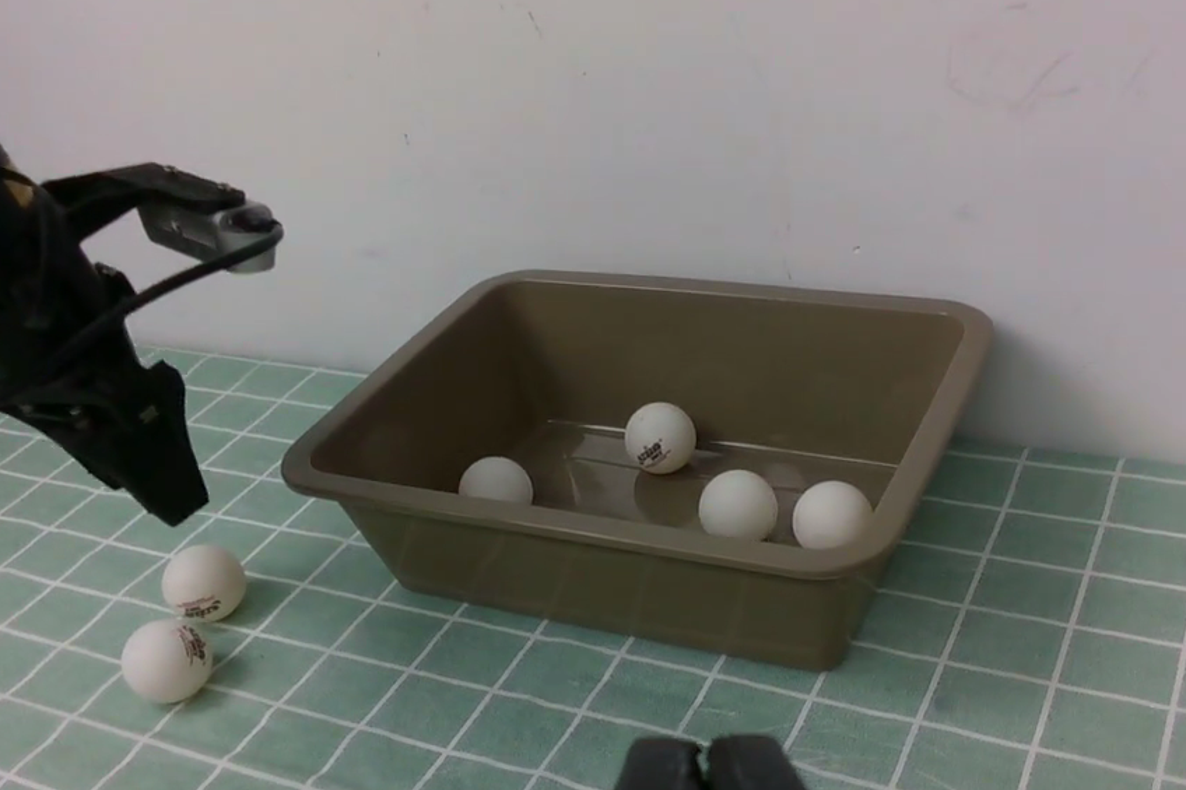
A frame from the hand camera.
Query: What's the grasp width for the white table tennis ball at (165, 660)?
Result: Maybe 41mm.
